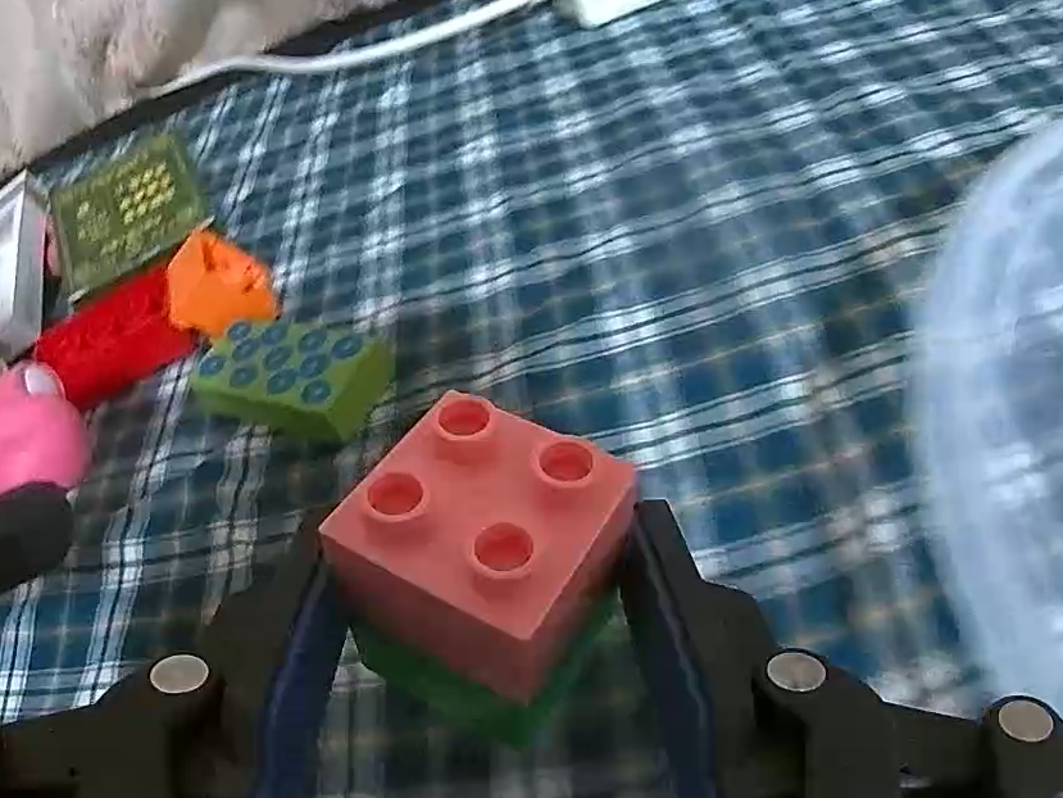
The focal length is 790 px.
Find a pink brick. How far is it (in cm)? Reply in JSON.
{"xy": [491, 544], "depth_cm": 9.9}
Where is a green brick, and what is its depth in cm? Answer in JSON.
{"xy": [491, 685], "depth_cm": 10.1}
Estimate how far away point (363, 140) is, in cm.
34.6
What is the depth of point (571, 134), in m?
0.296
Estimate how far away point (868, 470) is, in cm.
15.8
